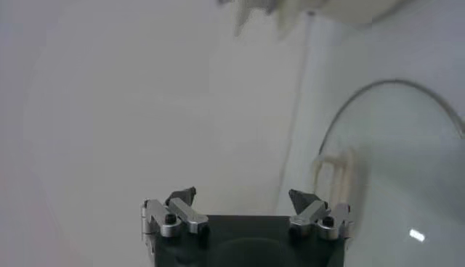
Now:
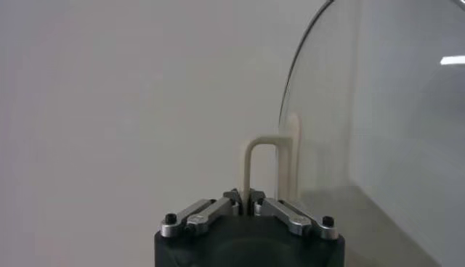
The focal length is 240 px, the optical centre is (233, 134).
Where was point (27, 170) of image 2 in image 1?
out of view
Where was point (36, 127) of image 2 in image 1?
out of view
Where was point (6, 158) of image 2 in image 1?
out of view
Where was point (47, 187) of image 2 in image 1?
out of view
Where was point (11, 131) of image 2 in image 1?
out of view
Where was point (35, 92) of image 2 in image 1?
out of view
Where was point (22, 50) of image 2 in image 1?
out of view
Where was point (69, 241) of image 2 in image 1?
out of view
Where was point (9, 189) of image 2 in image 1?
out of view
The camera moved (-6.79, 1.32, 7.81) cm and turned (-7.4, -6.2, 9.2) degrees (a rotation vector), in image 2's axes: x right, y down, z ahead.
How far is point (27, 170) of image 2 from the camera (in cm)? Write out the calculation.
In image 1: out of view, so can't triangulate
Depth by eye: about 54.2 cm
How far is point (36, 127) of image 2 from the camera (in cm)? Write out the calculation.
In image 1: out of view, so can't triangulate
Depth by eye: about 53.1 cm
